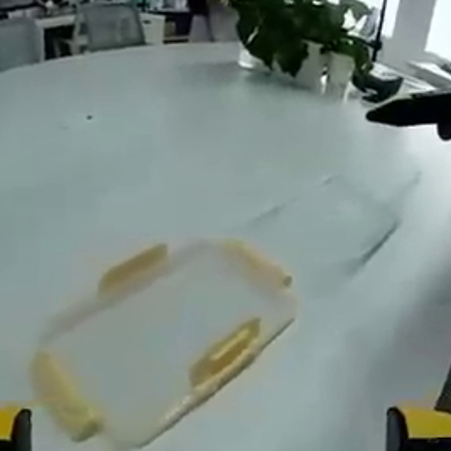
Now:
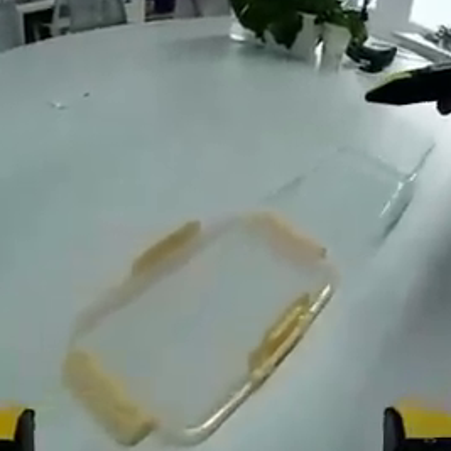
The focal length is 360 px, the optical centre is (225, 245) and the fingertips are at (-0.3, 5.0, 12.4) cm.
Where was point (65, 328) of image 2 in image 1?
[35, 331]
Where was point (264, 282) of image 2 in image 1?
[223, 305]
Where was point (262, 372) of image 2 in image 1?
[206, 388]
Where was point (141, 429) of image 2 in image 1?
[87, 427]
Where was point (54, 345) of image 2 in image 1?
[25, 346]
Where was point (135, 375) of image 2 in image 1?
[91, 380]
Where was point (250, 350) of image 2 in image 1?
[191, 366]
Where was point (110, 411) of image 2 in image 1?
[61, 409]
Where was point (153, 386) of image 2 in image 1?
[106, 390]
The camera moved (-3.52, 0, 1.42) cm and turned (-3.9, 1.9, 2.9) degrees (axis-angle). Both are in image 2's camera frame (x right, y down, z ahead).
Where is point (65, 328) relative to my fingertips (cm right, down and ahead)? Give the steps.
In image 1: (35, 331)
Lens distortion: too large to triangulate
Estimated depth: about 21.0 cm
Right of the camera: about -10.3 cm
Down from the camera: about 5.3 cm
From the fingertips = (right, down, depth) - fingertips = (-10.3, 5.3, 21.0) - (-0.3, 5.0, 12.4) = (-10.0, 0.3, 8.6) cm
Is that point where the fingertips would close? no
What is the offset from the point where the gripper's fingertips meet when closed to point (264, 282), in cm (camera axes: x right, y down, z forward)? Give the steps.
In image 1: (223, 305)
Lens distortion: small
Without the rotation = (223, 305) rotated by (3.9, -1.9, -2.9) degrees = (214, 280)
Disparity in x = 214 - 264 = -50 px
Pixels from centre = 214 - 225 = -11 px
Depth = (focal length * move right - pixels from centre * move ahead) / disparity = (360 * (-3.52) - (-11) * 1.42) / (-50) = (-1267.2 - (-15.62)) / (-50) = -1251.58 / (-50) = 25.0 cm
Right of the camera = (x - centre x) * depth / focal length = (264 - 225) * 25.0 / 360 = 2.7 cm
Down from the camera = (y - centre y) * depth / focal length = (282 - 245) * 25.0 / 360 = 2.6 cm
From the fingertips = (right, down, depth) - fingertips = (2.7, 2.6, 25.0) - (-0.3, 5.0, 12.4) = (3.0, -2.4, 12.6) cm
Is that point where the fingertips would close? no
